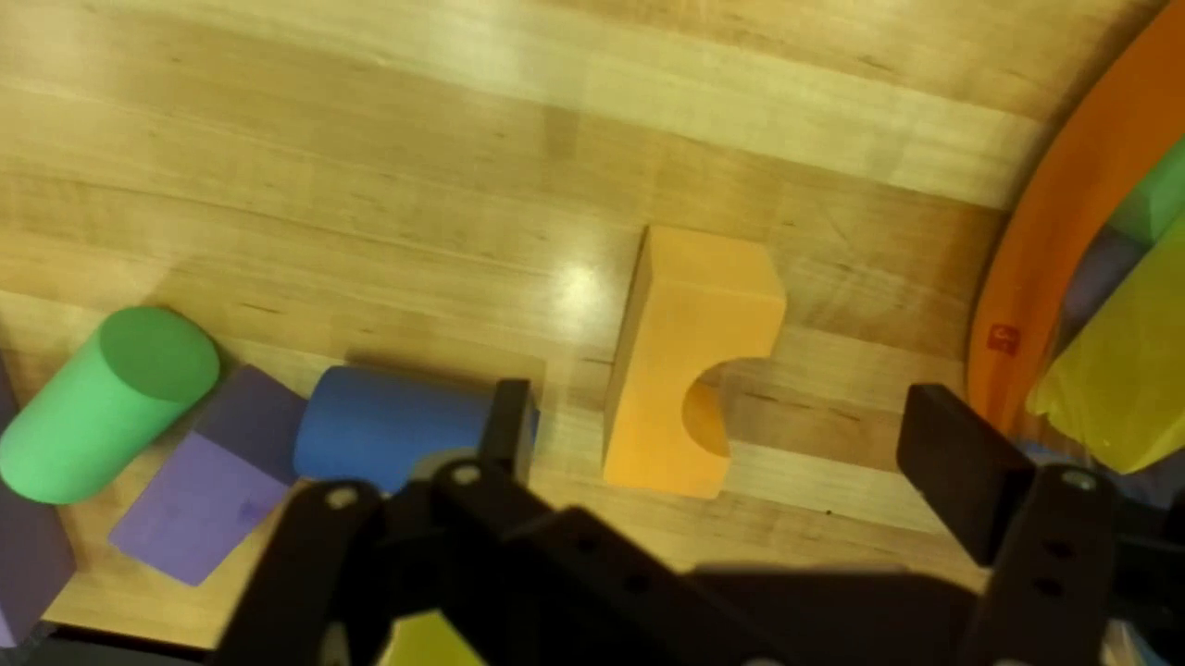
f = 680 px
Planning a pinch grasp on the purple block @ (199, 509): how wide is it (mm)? The width across the purple block @ (199, 509) works out to 37 millimeters.
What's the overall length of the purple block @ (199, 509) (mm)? End to end, the purple block @ (199, 509) spans about 81 millimeters.
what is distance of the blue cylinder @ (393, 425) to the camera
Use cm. The blue cylinder @ (393, 425) lies at roughly 21.6 centimeters from the camera.
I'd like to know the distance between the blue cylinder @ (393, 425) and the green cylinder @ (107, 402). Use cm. The Euclidean distance from the blue cylinder @ (393, 425) to the green cylinder @ (107, 402) measures 8.7 centimeters.
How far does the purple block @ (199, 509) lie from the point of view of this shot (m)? Measured from the camera, the purple block @ (199, 509) is 0.233 meters away.
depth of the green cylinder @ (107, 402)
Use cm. The z-distance from the camera to the green cylinder @ (107, 402) is 21.0 centimeters.
